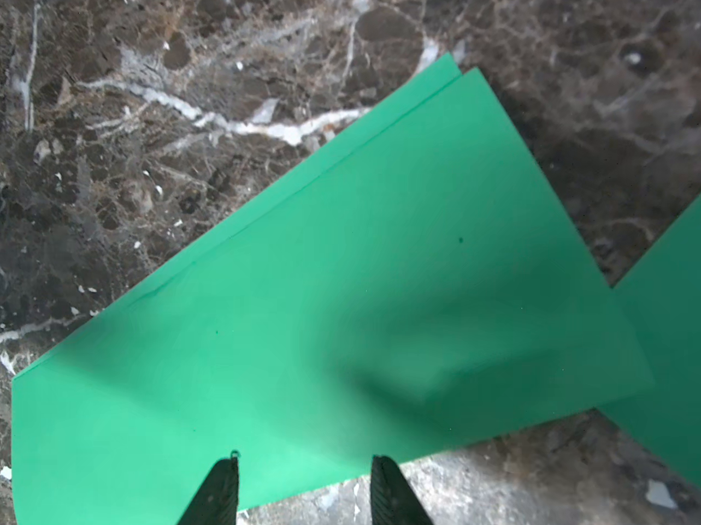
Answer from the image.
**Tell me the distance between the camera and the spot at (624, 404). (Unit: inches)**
4.6

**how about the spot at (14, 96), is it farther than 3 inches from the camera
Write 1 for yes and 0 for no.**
1

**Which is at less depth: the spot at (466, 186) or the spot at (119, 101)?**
spot at (466, 186)

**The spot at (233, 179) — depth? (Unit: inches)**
6.1

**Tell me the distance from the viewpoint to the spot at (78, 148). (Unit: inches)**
7.3

